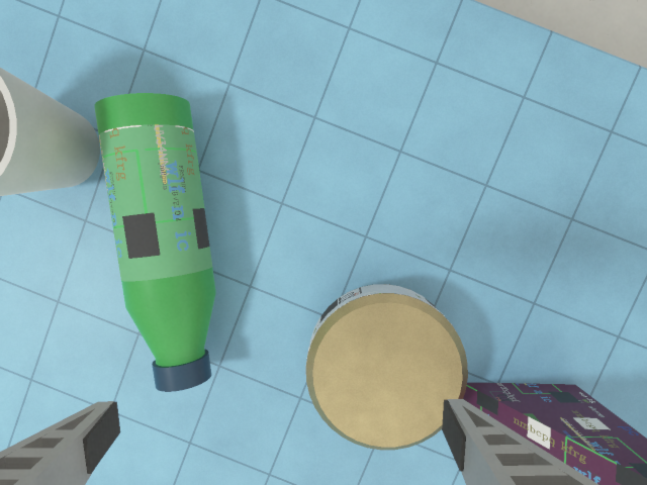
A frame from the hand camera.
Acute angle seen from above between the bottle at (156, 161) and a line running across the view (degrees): 83
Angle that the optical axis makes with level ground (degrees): 85
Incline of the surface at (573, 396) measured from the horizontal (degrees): 90
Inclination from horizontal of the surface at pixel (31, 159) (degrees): 83
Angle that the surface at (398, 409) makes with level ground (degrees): 0
